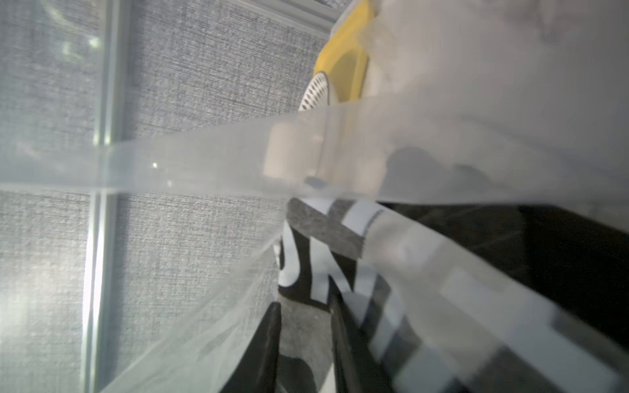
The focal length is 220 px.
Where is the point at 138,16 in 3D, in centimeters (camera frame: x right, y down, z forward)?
(-31.0, -30.0, 40.4)

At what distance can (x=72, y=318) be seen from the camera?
47.7 centimetres

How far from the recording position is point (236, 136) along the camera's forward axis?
0.460m

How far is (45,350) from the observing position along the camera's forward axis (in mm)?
477

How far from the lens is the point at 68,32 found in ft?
1.252

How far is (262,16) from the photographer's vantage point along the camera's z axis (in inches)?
18.05

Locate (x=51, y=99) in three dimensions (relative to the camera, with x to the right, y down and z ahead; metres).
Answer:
(-0.459, -0.154, 0.395)

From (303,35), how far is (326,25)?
0.185 ft

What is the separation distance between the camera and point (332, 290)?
0.091 meters

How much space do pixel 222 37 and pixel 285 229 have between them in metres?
0.492

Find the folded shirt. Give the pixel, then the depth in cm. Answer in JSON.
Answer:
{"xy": [316, 272], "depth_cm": 9.4}

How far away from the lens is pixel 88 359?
0.498 meters

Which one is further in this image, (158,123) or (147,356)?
(147,356)

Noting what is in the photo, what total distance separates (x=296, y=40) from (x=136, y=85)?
1.109 feet

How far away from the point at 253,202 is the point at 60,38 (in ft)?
1.412

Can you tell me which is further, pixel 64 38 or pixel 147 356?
pixel 147 356

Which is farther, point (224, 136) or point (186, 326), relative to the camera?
point (186, 326)

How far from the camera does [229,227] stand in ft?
1.724
